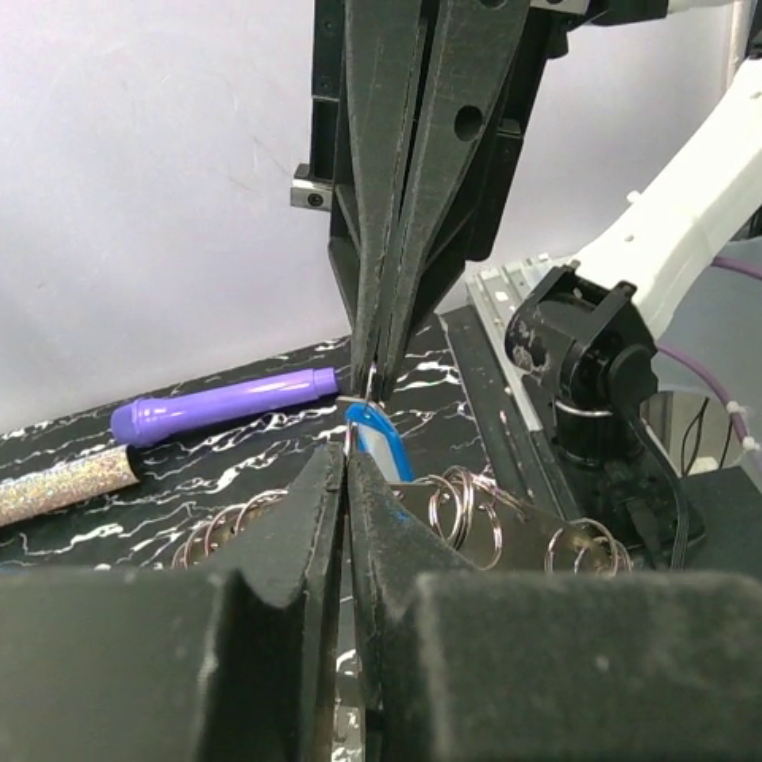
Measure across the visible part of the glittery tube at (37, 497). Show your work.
True span ≈ 4.0 cm
Edge pixels: (30, 474), (43, 514)
Apparent span = √((43 − 30)² + (514 − 474)²) = 42 px
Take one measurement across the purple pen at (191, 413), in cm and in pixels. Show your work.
True span ≈ 23.3 cm
Edge pixels: (111, 428), (338, 388)
Apparent span = √((338 − 111)² + (428 − 388)²) = 230 px
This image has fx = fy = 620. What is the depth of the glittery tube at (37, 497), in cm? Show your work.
Depth = focal length × true span / apparent span = 620 × 4.0 / 42 = 59.0 cm
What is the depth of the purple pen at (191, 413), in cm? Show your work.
Depth = focal length × true span / apparent span = 620 × 23.3 / 230 = 62.8 cm
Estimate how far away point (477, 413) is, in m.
0.560
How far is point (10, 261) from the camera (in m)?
0.645
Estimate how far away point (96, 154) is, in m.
0.579
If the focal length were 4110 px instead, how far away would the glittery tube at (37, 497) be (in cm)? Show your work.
Depth = focal length × true span / apparent span = 4110 × 4.0 / 42 = 391.4 cm
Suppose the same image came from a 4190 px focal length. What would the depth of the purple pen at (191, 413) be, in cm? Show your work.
Depth = focal length × true span / apparent span = 4190 × 23.3 / 230 = 424.5 cm
